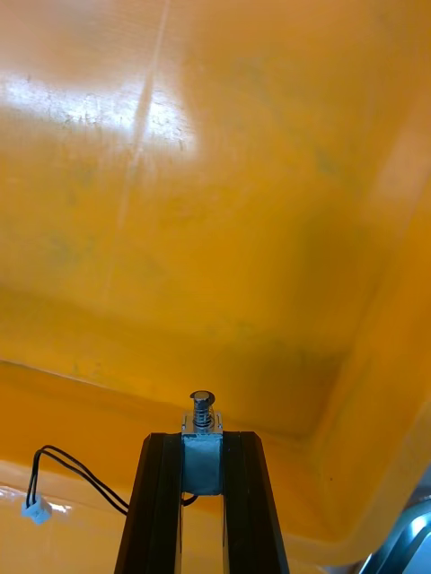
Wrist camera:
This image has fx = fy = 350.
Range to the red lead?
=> Not in view.
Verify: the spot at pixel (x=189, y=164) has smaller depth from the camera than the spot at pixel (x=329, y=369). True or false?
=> True.
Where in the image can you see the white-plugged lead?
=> (x=37, y=509)
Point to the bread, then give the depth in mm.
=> No bread in this image.
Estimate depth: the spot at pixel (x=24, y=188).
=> Approx. 192 millimetres.
